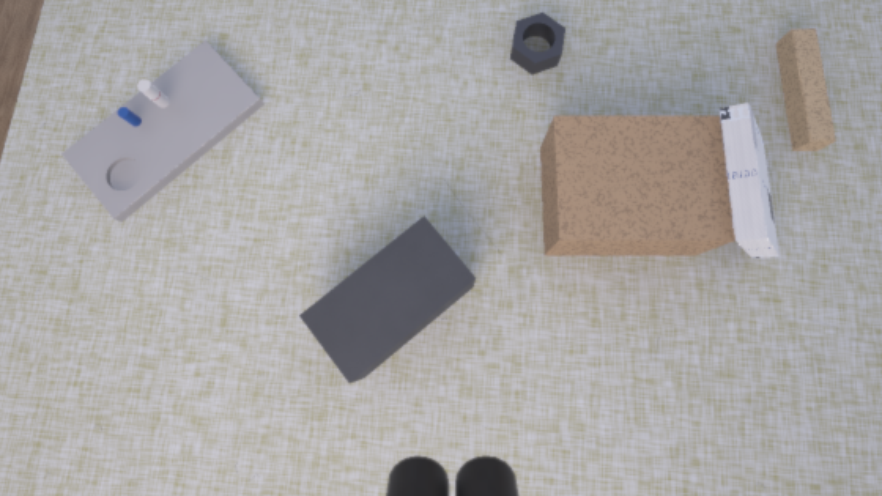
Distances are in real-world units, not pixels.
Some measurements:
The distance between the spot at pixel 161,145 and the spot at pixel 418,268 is 19 cm.
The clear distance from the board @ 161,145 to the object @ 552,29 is 17 cm.
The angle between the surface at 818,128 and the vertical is 89 deg.
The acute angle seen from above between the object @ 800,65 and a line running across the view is 90 deg.
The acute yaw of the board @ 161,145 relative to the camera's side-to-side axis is 43 deg.
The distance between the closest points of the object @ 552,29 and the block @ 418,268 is 13 cm.
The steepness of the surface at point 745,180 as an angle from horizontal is 32 deg.
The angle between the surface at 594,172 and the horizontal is 0 deg.
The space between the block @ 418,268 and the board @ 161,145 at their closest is 13 cm.
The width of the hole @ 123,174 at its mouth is 2 cm.
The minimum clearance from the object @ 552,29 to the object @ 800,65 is 14 cm.
